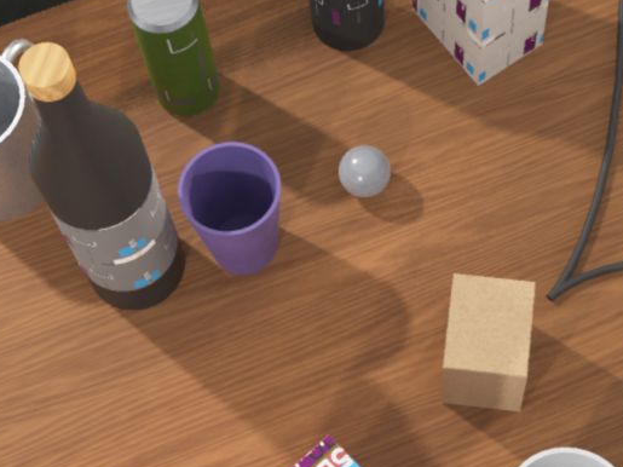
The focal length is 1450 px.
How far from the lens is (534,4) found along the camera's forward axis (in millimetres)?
1106

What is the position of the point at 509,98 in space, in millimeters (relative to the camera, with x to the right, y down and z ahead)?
(158, -107, 1157)

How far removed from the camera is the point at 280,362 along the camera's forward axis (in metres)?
1.079

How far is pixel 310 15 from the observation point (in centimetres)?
120.1

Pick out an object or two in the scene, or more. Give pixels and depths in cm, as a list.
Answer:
- cup [234,203]: 111.1 cm

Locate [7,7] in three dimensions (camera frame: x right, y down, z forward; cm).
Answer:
(-32.0, -23.8, 153.0)

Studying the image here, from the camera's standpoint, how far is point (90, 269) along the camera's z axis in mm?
1044

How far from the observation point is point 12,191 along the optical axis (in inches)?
43.62

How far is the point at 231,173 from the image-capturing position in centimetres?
107.6

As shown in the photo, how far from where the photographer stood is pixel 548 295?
42.51 inches

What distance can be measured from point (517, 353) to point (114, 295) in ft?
0.997

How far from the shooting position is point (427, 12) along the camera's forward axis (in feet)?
3.837
